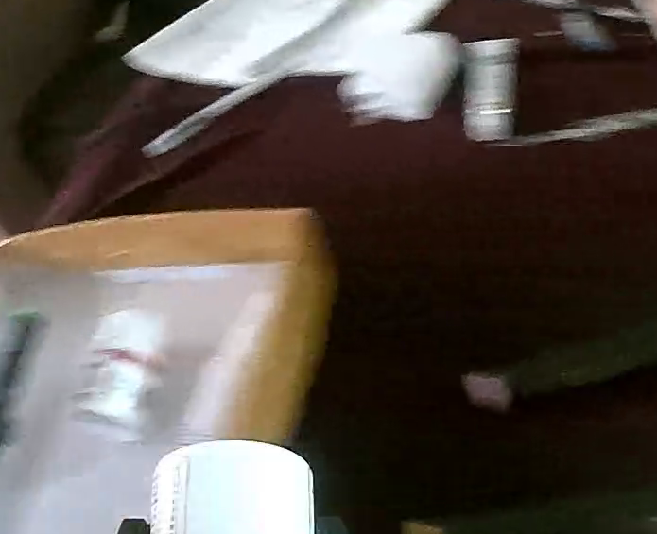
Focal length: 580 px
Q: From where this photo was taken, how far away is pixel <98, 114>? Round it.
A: 124 centimetres
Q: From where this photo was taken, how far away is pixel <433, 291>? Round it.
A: 26 centimetres
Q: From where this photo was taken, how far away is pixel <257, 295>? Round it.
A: 28 centimetres
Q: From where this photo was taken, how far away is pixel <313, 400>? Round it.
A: 24 centimetres
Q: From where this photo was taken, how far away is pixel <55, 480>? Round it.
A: 24 centimetres
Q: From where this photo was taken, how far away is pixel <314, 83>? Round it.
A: 41 centimetres
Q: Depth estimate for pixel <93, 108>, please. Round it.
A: 125 centimetres
